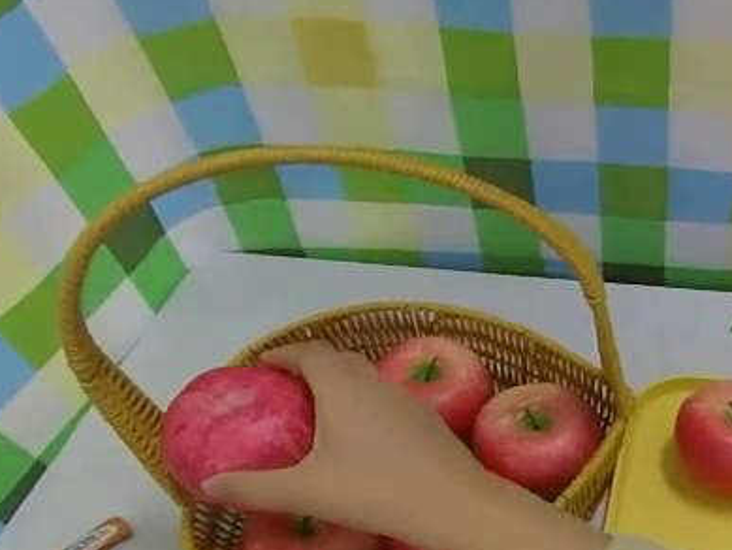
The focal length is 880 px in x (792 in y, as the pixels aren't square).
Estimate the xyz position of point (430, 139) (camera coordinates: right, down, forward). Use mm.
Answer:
(50, -112, 705)

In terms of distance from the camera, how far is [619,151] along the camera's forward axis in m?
0.645

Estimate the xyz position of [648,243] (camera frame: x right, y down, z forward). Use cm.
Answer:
(22.3, -3.3, 70.2)

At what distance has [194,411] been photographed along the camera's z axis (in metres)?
0.460

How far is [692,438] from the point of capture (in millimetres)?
499

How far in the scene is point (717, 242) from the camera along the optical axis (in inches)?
26.43

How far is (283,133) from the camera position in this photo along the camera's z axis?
0.747 meters

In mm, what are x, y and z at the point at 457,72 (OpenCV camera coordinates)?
(65, -154, 651)

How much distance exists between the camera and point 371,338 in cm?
61.8

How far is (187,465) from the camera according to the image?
17.58 inches

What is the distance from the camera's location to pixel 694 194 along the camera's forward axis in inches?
25.58

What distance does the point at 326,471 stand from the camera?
0.406m
